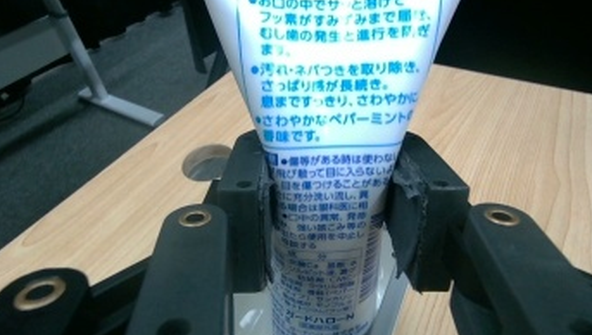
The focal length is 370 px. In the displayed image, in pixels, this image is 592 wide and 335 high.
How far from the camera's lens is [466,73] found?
1.374 ft

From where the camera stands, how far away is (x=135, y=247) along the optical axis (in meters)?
0.284

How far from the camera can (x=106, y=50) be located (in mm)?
1861

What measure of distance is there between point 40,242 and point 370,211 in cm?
30.0

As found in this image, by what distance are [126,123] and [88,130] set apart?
142 millimetres

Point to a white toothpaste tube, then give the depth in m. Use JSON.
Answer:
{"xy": [332, 130], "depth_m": 0.085}

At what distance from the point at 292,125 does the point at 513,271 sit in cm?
5.1

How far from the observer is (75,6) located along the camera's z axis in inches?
66.96

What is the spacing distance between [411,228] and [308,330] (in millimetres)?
49

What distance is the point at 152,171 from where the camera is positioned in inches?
13.54

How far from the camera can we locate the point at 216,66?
4.463ft

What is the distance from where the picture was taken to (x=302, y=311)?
0.108 meters

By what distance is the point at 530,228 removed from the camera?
71 millimetres

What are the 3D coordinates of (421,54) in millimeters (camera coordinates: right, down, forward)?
(27, -24, 80)

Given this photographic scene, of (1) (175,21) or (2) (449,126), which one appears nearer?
(2) (449,126)

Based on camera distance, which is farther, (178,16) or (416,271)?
(178,16)

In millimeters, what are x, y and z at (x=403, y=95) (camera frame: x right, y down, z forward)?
(24, -16, 83)

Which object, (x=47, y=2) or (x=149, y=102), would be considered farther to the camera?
(x=149, y=102)
